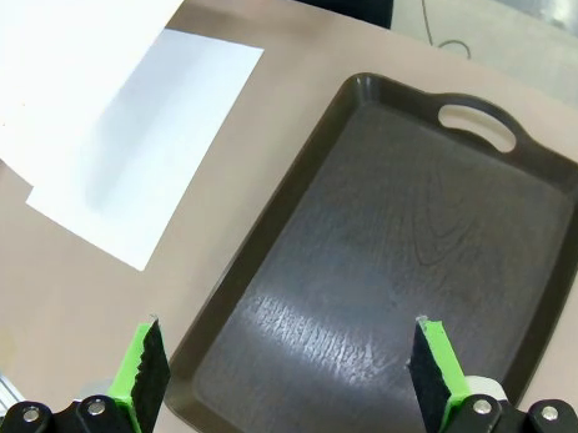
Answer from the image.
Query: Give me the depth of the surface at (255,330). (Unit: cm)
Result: 41.2 centimeters.
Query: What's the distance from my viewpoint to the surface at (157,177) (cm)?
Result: 49.0 centimeters.
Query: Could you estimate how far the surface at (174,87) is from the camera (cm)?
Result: 52.7 centimeters.
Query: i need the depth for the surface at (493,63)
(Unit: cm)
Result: 147.7 centimeters.
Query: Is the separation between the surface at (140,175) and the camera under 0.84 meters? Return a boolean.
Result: True
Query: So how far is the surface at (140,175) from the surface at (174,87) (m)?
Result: 0.119 meters.
